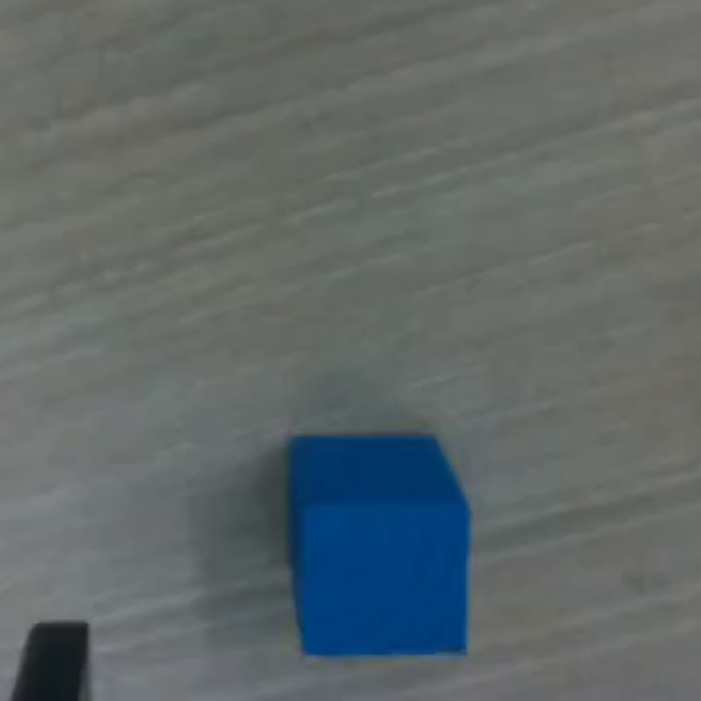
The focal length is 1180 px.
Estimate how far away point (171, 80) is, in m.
0.191
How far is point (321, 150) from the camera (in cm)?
19.3
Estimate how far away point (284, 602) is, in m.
0.210
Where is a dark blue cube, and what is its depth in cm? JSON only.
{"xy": [377, 505], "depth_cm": 17.9}
